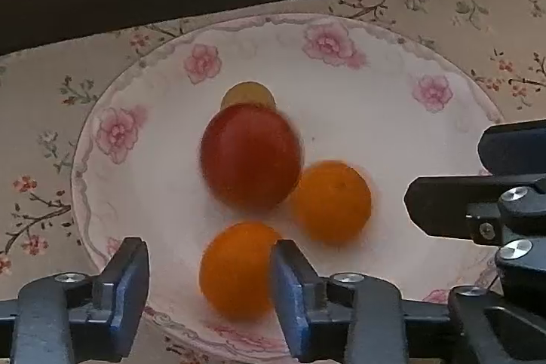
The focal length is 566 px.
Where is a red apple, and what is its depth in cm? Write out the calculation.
Location: (250, 157)
Edge pixels: (199, 157), (302, 157)
Span in pixels = 302 - 199 = 103 px
True span ~ 4.0 cm
Depth = focal length * true span / span in pixels = 566 * 4.0 / 103 = 22.0 cm
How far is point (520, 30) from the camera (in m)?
0.316
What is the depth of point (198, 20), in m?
0.334
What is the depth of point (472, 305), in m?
0.091
